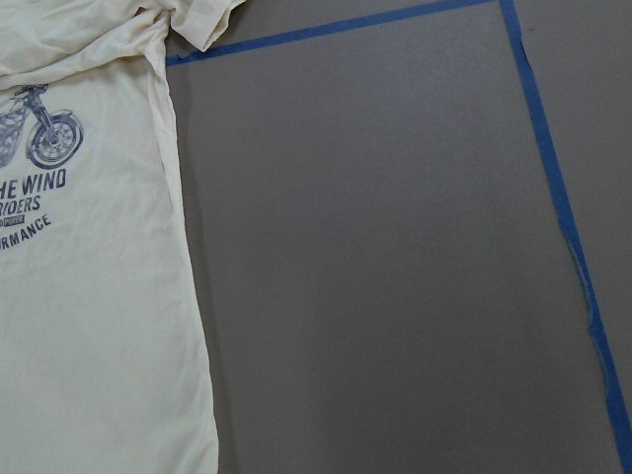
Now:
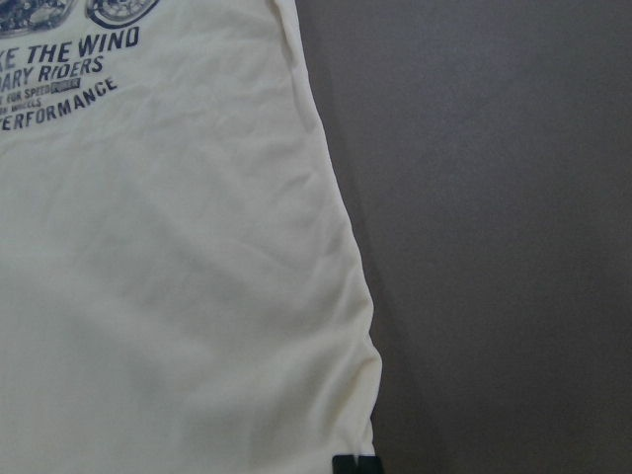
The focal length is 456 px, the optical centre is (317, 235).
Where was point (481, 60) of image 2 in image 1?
[306, 206]
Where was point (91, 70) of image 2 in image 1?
[31, 208]
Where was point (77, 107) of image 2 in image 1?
[23, 238]
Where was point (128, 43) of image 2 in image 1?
[58, 185]
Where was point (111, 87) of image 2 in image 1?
[46, 223]
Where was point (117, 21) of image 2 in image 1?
[49, 162]
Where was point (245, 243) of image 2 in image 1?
[137, 352]
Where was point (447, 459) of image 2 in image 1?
out of view
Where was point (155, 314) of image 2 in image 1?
[79, 403]
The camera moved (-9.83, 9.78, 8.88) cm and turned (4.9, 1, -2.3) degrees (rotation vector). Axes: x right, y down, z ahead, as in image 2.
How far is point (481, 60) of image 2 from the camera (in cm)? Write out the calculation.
Match in image 1: (306, 206)
Lens distortion: small
Without the rotation = (306, 206) rotated by (-4.9, -1, 2.3) degrees = (298, 244)
Disparity in y = 244 - 60 = 184 px
Pixels from centre = 244 - 235 = 9 px
Depth = (focal length * move down - pixels from centre * move ahead) / disparity = (456 * 9.78 - 9 * 8.88) / 184 = (4459.68 - 79.92) / 184 = 4379.76 / 184 = 23.8 cm
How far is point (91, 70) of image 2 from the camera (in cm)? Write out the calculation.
Match in image 1: (31, 208)
Lens distortion: small
Without the rotation = (31, 208) rotated by (-4.9, -1, 2.3) degrees = (21, 235)
Disparity in y = 235 - 70 = 165 px
Pixels from centre = 235 - 235 = 0 px
Depth = (focal length * move down - pixels from centre * move ahead) / disparity = (456 * 9.78 - 0 * 8.88) / 165 = (4459.68 - 0) / 165 = 4459.68 / 165 = 27.0 cm
